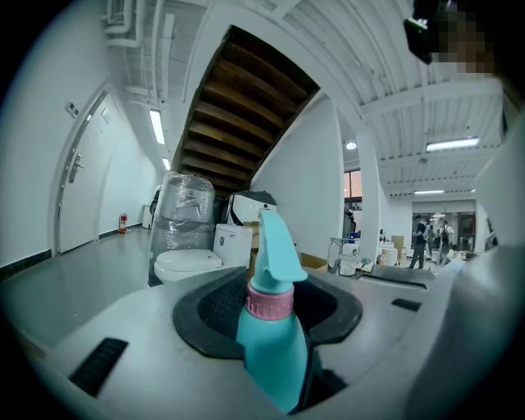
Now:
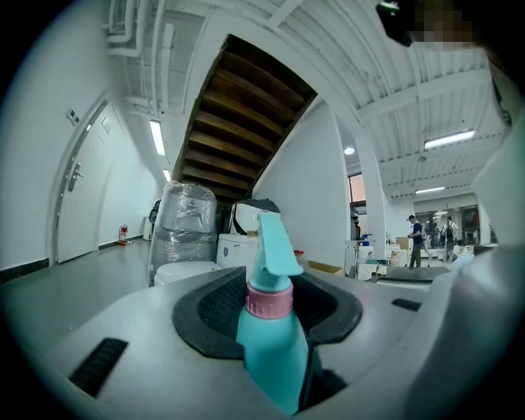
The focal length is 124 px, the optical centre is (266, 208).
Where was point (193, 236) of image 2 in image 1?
[191, 226]
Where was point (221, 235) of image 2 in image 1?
[218, 225]
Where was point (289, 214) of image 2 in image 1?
[285, 206]
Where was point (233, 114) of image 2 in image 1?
[233, 105]
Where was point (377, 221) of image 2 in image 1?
[372, 218]
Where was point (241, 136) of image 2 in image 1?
[241, 127]
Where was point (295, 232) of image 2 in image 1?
[290, 224]
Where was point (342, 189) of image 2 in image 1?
[338, 184]
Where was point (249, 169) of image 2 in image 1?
[248, 160]
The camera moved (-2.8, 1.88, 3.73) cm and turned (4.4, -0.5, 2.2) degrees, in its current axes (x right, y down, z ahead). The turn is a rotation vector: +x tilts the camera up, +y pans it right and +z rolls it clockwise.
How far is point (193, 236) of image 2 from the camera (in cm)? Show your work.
Same point in image 1: (191, 226)
Lens distortion: too large to triangulate
Depth by eye ≈ 95.1 cm
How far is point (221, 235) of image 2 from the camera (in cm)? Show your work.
Same point in image 1: (218, 225)
Lens distortion: small
With the camera's turn undone = (218, 225) rotated by (-4.4, 0.5, -2.2) degrees = (219, 237)
Disparity in x = 219 − 221 = -2 px, too small to triangulate
Depth by eye ≈ 100.8 cm
